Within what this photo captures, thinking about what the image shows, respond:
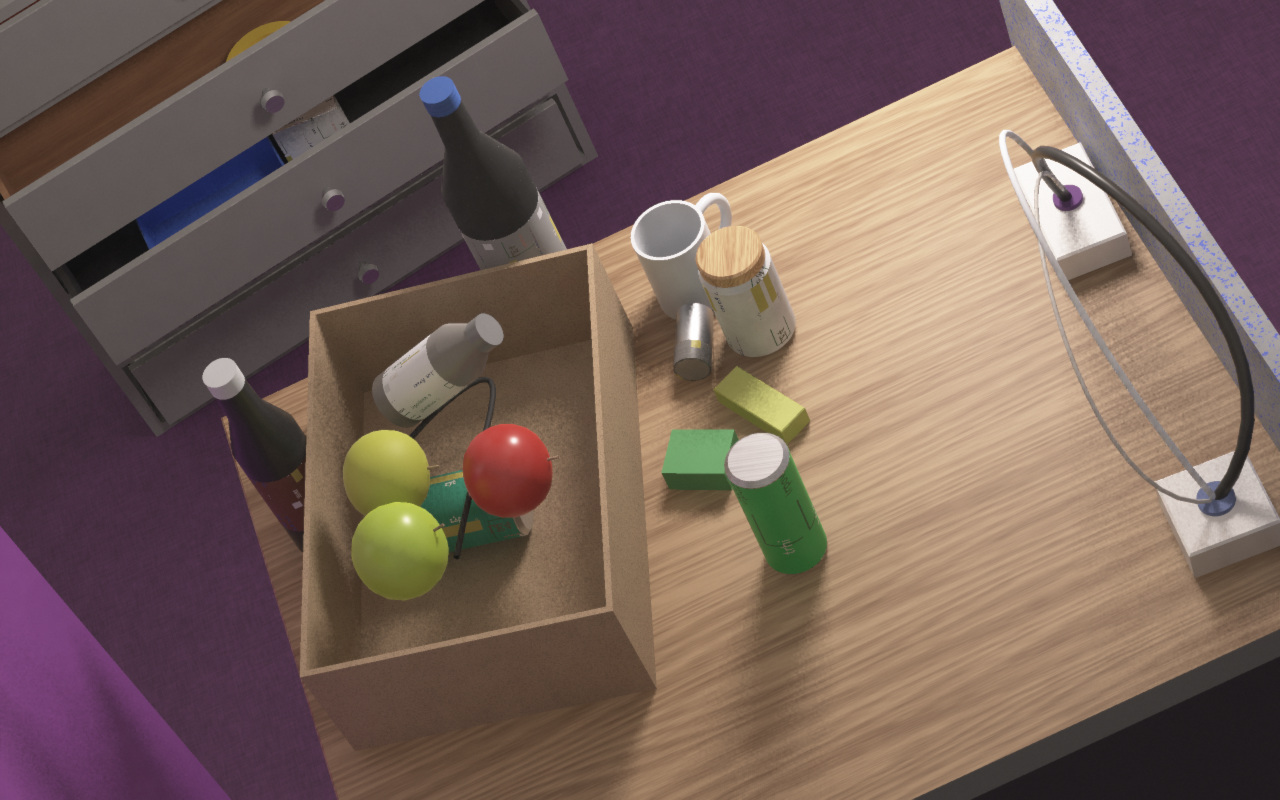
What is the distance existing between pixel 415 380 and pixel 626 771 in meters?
0.385

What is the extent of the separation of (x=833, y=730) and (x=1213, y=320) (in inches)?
17.63

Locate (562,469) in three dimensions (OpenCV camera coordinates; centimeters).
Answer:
(-6.7, 6.0, 240.0)

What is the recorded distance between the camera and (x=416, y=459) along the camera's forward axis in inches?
89.79

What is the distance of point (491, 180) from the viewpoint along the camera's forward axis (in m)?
2.341

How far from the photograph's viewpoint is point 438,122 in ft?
7.547

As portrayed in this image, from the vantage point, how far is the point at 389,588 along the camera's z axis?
2215 mm

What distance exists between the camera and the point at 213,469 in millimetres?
3615

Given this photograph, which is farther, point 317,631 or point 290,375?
point 290,375

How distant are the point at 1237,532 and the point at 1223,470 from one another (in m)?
0.059

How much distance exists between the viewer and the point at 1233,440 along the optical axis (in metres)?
2.220

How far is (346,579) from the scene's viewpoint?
2.353 metres

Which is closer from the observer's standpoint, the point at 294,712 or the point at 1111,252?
the point at 1111,252

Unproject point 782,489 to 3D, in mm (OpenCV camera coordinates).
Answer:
(112, 70, 2178)

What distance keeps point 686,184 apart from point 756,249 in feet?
4.406

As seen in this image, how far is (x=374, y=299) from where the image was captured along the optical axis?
2422 millimetres

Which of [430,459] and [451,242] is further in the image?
[451,242]
